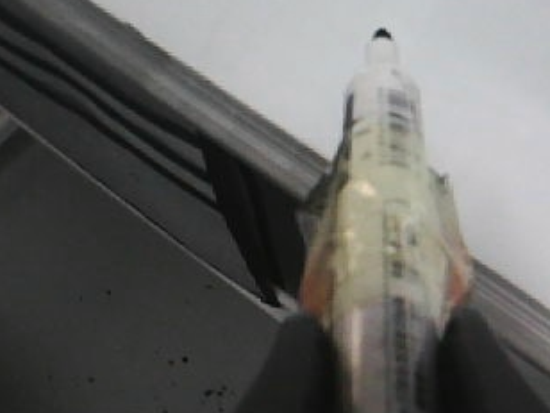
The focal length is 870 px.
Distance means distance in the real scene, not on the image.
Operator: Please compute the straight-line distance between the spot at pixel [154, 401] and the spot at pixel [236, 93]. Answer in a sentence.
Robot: The 3D distance between the spot at pixel [154, 401] and the spot at pixel [236, 93] comes to 84.2 centimetres.
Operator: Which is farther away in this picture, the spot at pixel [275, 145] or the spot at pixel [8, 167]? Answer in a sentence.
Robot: Of the spot at pixel [275, 145] and the spot at pixel [8, 167], the camera is farther from the spot at pixel [8, 167].
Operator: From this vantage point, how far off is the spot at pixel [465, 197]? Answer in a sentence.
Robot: The spot at pixel [465, 197] is at a depth of 29.7 centimetres.
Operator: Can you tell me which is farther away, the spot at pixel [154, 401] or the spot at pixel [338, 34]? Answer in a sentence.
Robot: Of the two, the spot at pixel [154, 401] and the spot at pixel [338, 34], the farther is the spot at pixel [154, 401].
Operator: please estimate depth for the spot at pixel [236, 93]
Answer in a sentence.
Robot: In camera coordinates, the spot at pixel [236, 93] has a depth of 34.4 centimetres.
